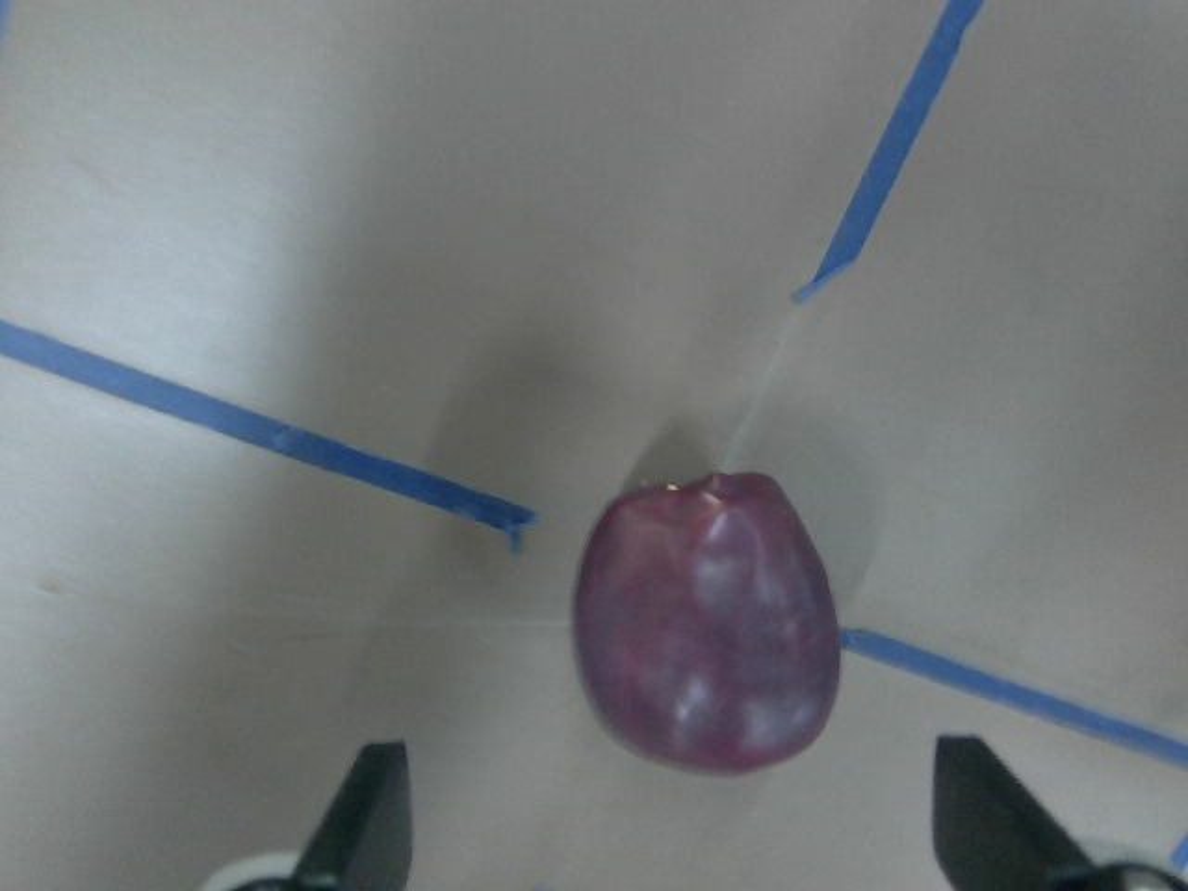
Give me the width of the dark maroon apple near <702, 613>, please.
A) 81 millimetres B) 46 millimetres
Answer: A)
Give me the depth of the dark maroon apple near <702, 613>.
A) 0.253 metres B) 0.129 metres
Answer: A)
